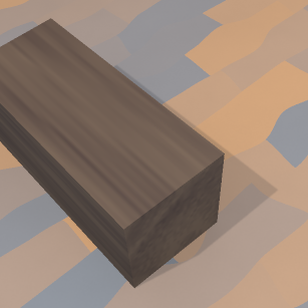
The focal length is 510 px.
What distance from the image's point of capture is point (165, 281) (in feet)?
0.66

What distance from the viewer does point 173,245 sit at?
0.20 meters

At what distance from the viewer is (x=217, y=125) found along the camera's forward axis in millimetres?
251

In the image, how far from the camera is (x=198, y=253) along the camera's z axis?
20.8 cm

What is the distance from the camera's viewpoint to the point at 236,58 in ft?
0.92

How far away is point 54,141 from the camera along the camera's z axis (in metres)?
0.19
